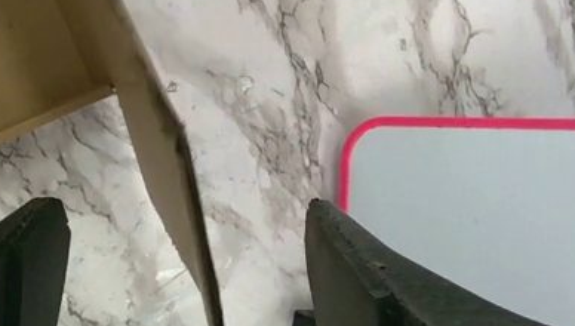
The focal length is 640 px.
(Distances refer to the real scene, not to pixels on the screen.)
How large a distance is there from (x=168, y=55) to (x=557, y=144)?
0.209 m

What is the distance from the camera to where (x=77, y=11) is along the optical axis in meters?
0.324

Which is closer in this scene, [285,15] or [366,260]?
[366,260]

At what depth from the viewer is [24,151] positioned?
336 millimetres

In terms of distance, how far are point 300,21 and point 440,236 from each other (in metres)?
0.148

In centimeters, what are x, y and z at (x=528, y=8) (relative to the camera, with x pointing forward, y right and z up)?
(45.0, 16.1, 10.5)

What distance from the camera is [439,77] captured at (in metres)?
0.429

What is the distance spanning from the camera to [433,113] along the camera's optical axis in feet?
1.410

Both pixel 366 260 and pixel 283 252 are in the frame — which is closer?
pixel 366 260

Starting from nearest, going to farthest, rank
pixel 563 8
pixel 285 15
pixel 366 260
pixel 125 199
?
pixel 366 260
pixel 125 199
pixel 285 15
pixel 563 8

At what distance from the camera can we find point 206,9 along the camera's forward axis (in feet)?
1.204

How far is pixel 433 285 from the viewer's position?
0.095 m

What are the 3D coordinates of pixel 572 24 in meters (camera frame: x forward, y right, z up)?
(0.465, 0.195, 0.096)

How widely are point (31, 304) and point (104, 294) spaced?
0.839 ft

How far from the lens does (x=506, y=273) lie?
34.8cm

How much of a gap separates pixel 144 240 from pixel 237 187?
0.063 meters

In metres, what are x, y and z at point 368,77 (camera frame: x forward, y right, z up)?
(0.410, 0.049, 0.054)

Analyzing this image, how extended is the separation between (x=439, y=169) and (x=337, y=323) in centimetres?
25.9

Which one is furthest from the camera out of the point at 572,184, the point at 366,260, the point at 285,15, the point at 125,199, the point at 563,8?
the point at 563,8

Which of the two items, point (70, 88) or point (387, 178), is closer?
point (70, 88)

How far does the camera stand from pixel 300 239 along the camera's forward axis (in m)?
0.402

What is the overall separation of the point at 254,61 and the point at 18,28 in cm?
13.5

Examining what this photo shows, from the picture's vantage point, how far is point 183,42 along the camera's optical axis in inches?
14.32
